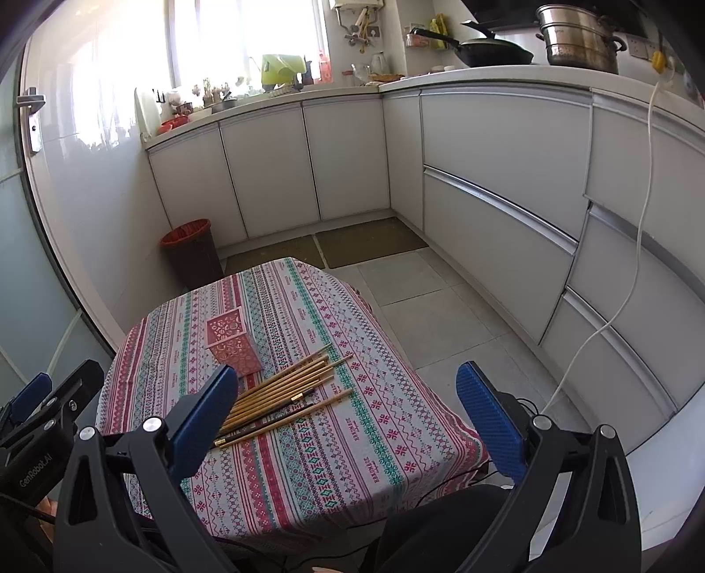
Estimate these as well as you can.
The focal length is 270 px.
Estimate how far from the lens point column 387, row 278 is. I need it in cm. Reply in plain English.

Along the camera's viewing axis, point column 387, row 278 is 109.0 centimeters out.

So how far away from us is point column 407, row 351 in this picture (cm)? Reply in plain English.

Measured from the camera, point column 407, row 351 is 79.1 centimeters away.

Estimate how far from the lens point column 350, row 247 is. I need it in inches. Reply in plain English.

The estimated depth of point column 350, row 247 from the camera is 52.1 inches.

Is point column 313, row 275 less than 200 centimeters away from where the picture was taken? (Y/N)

Y

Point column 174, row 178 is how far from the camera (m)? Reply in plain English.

Relative to the camera, point column 174, row 178 sits at a depth of 1.052 meters.

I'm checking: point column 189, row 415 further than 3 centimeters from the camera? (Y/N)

Y

